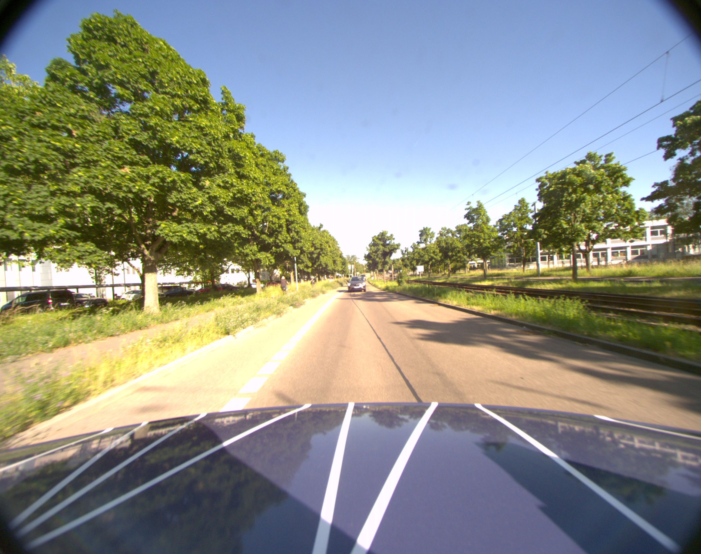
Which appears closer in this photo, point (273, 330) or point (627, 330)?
point (627, 330)

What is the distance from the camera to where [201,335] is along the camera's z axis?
621 centimetres

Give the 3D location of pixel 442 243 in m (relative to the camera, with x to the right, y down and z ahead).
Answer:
(14.72, -5.79, 39.91)

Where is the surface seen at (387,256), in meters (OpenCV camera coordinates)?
(4.92, -3.26, 34.17)

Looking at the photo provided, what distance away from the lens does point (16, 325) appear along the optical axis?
13101 mm

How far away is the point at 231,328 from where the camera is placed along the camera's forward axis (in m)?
6.62

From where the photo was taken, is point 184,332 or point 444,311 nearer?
point 184,332

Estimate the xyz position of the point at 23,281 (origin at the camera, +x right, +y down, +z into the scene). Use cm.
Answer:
(-4929, 29, 3690)

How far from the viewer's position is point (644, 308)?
29.4 ft

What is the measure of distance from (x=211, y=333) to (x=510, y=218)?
4822cm

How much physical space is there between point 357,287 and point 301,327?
16999 mm

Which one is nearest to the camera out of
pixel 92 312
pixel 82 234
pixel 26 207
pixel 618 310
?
pixel 26 207

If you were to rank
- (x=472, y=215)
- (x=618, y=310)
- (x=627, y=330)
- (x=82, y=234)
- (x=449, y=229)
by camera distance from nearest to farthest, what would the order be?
(x=627, y=330) → (x=82, y=234) → (x=618, y=310) → (x=472, y=215) → (x=449, y=229)

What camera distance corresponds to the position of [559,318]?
6.00 metres

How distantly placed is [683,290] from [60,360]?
22007 mm

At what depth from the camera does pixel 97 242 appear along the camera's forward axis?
10228 mm

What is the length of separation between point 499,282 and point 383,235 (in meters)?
14.7

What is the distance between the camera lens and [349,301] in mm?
16723

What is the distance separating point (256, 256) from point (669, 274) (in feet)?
114

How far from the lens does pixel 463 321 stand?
826 cm

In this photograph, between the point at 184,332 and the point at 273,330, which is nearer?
the point at 184,332

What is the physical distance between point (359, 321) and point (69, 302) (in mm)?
20461

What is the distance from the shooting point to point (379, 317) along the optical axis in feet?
32.2
